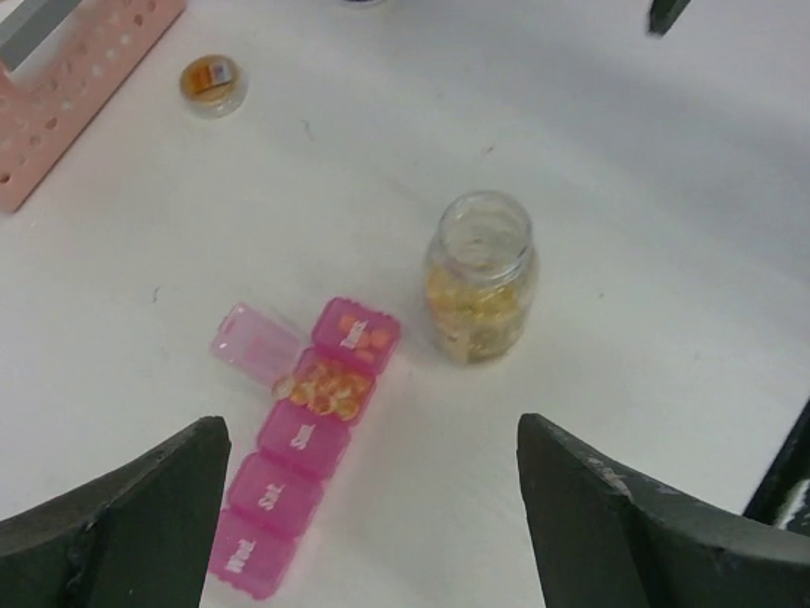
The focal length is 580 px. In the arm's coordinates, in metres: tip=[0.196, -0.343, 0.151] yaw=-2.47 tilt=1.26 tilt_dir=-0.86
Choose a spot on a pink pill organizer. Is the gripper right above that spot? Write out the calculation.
Pink pill organizer: pixel (285, 495)
Where the gripper would land: (405, 497)
Offset right in the image ≈ -0.052 m
Offset up in the image ≈ -0.002 m
Image right, in the arm's axes = (cos(yaw), sin(yaw)) = (cos(-2.47), sin(-2.47)) = (-0.783, -0.622)
Image up, in the arm's axes = (-sin(yaw), cos(yaw)) = (0.622, -0.783)
Move = offset right × image right + offset up × image up = -0.052 × (-0.783, -0.622) + (-0.002) × (0.622, -0.783) = (0.039, 0.034) m
New position = tip + move = (0.196, -0.343) + (0.039, 0.034) = (0.235, -0.309) m
Distance to move = √(0.039² + 0.034²) = 0.052 m
Lined up (within 0.02 m)? 0.052 ≥ 0.02, so no
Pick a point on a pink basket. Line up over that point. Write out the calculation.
Pink basket: pixel (39, 111)
Where the gripper would land: (405, 497)
Offset right in the image ≈ -0.206 m
Offset up in the image ≈ 0.216 m
Image right, in the arm's axes = (cos(yaw), sin(yaw)) = (cos(-2.47), sin(-2.47)) = (-0.783, -0.622)
Image up, in the arm's axes = (-sin(yaw), cos(yaw)) = (0.622, -0.783)
Move = offset right × image right + offset up × image up = -0.206 × (-0.783, -0.622) + 0.216 × (0.622, -0.783) = (0.296, -0.041) m
New position = tip + move = (0.196, -0.343) + (0.296, -0.041) = (0.492, -0.384) m
Distance to move = √(0.296² + (-0.041)²) = 0.299 m
Already lined up (within 0.02 m)? 0.299 ≥ 0.02, so no
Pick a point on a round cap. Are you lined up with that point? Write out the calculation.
Round cap: pixel (211, 83)
Where the gripper would land: (405, 497)
Offset right in the image ≈ -0.113 m
Offset up in the image ≈ 0.248 m
Image right, in the arm's axes = (cos(yaw), sin(yaw)) = (cos(-2.47), sin(-2.47)) = (-0.783, -0.622)
Image up, in the arm's axes = (-sin(yaw), cos(yaw)) = (0.622, -0.783)
Move = offset right × image right + offset up × image up = -0.113 × (-0.783, -0.622) + 0.248 × (0.622, -0.783) = (0.243, -0.124) m
New position = tip + move = (0.196, -0.343) + (0.243, -0.124) = (0.439, -0.467) m
Distance to move = √(0.243² + (-0.124)²) = 0.273 m
Lined up (within 0.02 m)? 0.273 ≥ 0.02, so no
